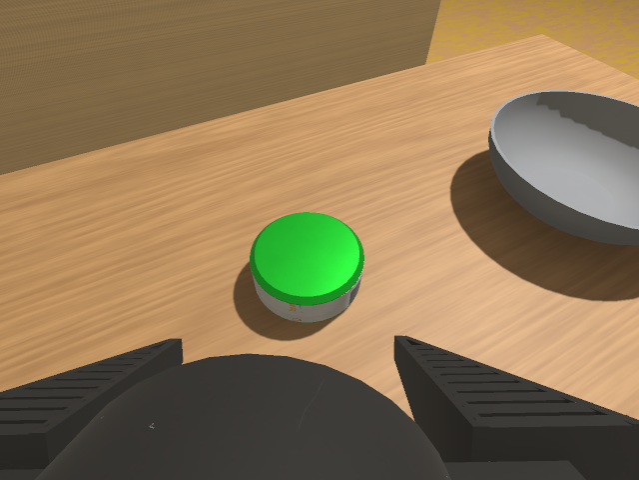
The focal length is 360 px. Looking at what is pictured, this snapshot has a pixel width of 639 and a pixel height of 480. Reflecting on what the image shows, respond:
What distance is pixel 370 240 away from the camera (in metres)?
0.317

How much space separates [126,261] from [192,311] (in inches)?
3.10

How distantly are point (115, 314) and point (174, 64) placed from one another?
0.498 m

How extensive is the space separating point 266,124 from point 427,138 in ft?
0.618

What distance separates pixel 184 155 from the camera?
15.19 inches

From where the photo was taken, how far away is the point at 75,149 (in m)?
0.630

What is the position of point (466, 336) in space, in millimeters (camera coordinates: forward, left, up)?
(262, -107, -70)

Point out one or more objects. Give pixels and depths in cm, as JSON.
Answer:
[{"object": "bowl", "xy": [571, 161], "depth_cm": 38.0}, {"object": "can", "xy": [307, 266], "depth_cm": 25.6}]

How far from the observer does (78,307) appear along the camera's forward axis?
272 mm

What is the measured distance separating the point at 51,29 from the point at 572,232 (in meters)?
0.680

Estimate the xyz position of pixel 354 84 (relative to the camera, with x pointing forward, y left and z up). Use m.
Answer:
(0.485, -0.048, 0.209)

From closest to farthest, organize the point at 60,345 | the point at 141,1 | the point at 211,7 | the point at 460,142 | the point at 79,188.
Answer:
the point at 60,345 < the point at 79,188 < the point at 460,142 < the point at 141,1 < the point at 211,7

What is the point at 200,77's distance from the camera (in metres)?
0.644

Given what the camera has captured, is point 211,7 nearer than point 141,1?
No

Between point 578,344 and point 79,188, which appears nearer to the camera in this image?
point 578,344

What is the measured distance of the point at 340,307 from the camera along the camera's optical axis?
0.260 m

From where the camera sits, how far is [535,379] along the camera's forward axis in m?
0.243

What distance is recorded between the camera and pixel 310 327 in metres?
0.264
